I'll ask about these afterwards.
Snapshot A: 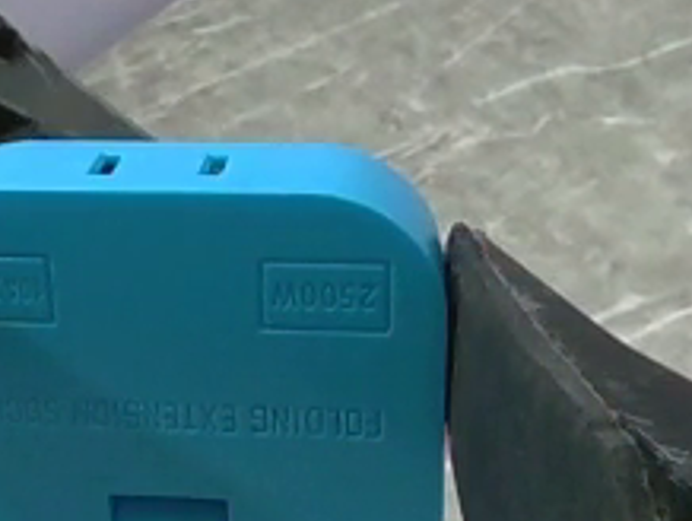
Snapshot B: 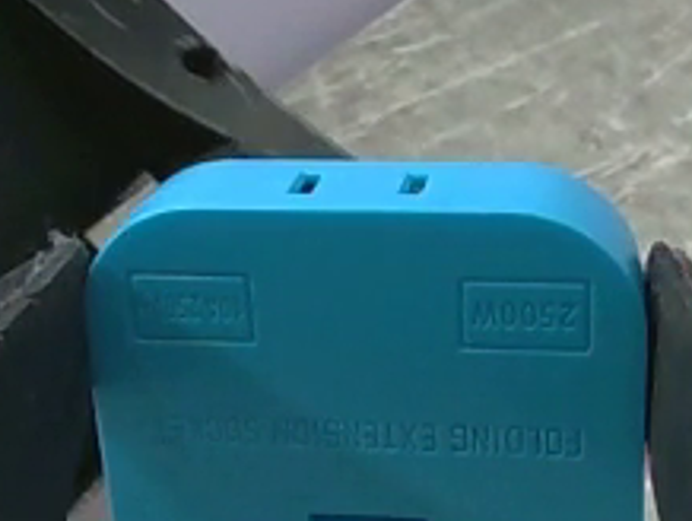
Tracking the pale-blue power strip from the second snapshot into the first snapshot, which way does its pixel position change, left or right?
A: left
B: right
A: left
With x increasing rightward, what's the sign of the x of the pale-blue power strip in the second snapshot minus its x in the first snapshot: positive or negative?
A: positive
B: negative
A: positive
